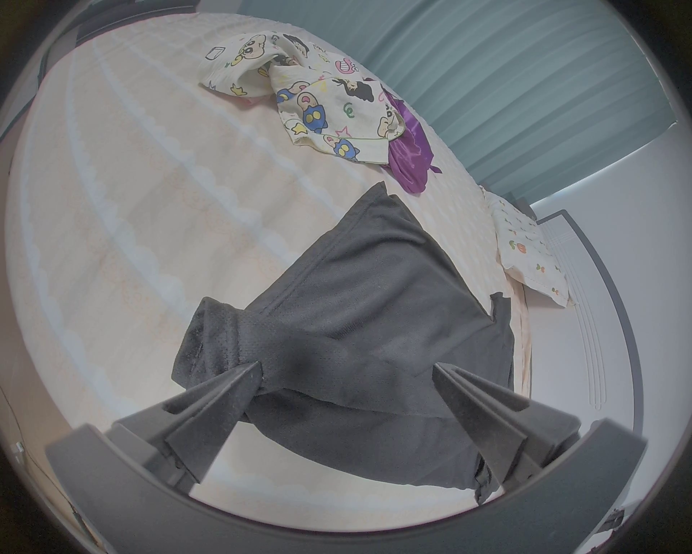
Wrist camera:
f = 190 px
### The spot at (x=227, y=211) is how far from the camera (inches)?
5in.

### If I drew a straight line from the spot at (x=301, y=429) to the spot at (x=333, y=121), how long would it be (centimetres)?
33cm.

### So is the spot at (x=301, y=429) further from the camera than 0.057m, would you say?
Yes.

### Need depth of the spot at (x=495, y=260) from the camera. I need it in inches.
20in.

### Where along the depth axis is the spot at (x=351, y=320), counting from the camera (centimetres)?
15cm.

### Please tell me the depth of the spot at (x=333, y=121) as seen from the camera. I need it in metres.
0.21m.

